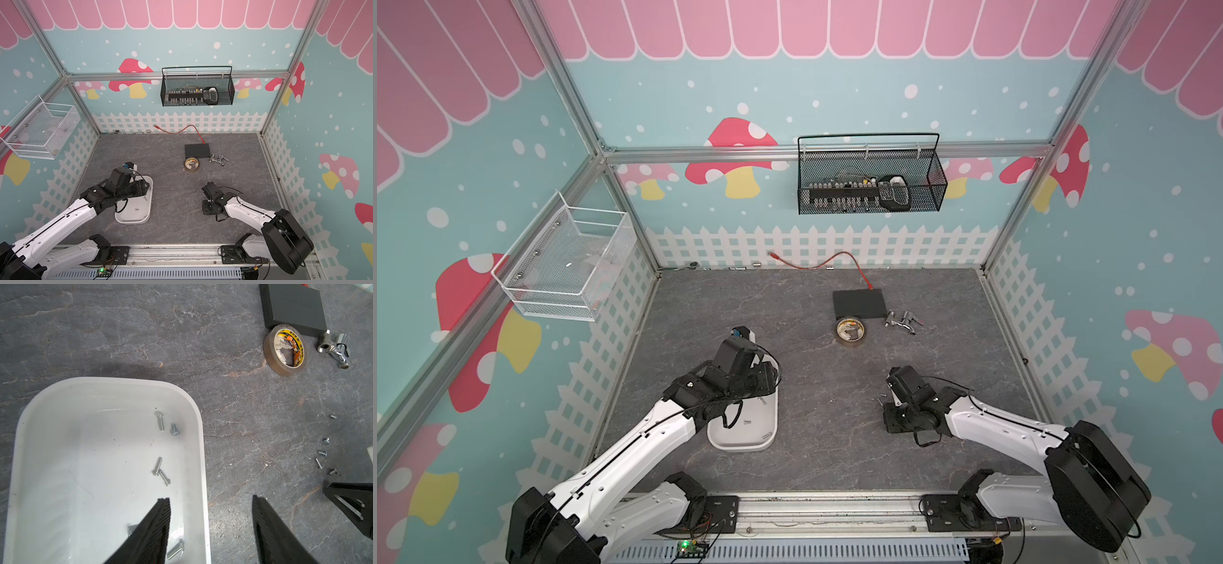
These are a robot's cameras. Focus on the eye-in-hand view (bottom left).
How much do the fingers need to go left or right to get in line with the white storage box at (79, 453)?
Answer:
It's 15.8 centimeters to the left.
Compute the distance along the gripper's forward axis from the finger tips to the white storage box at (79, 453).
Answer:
Around 9.1 centimeters forward.
